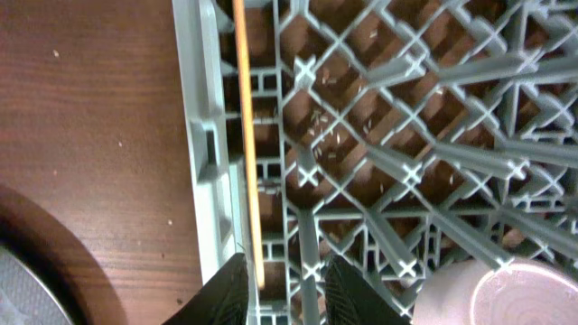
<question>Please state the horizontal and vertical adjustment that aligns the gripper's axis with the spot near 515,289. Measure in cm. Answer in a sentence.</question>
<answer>Go 14.4 centimeters to the right and 7.8 centimeters down.</answer>
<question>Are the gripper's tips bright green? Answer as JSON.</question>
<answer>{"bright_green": false, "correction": "the gripper's tips are black"}</answer>
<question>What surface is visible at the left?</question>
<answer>A brown, wood-like surface</answer>
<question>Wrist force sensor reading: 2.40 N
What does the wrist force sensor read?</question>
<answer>The wrist force sensor reads 2.40 N.</answer>
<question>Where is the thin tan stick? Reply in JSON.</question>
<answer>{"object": "thin tan stick", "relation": "in", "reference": "rack"}</answer>
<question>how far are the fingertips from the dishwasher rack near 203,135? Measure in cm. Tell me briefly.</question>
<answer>My estimate: 8.7 centimeters.</answer>
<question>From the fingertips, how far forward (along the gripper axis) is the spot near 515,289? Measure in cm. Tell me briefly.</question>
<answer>Approximately 6.2 centimeters.</answer>
